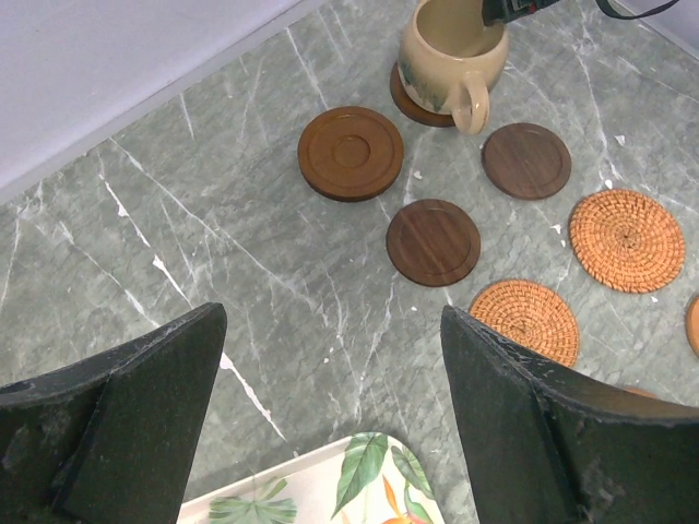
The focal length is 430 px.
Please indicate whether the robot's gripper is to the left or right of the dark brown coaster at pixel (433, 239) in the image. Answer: left
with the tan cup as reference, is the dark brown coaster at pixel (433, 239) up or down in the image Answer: down
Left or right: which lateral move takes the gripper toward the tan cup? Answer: right
